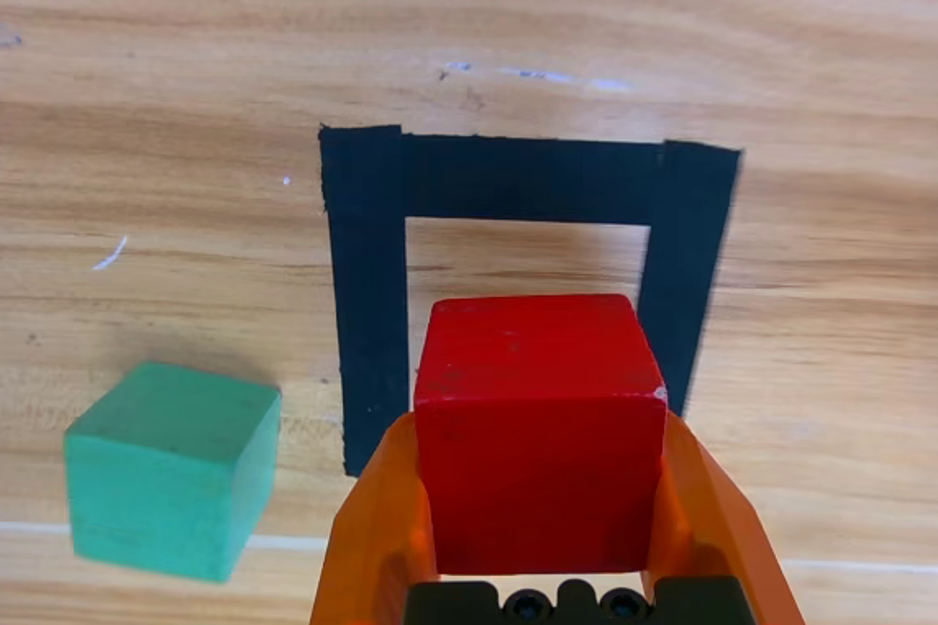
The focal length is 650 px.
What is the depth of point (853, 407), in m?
0.189
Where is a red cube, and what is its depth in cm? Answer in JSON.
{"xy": [543, 399], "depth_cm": 10.0}
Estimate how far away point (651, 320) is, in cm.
17.7
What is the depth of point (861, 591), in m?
0.225
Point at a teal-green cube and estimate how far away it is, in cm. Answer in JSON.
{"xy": [171, 456], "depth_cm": 15.4}
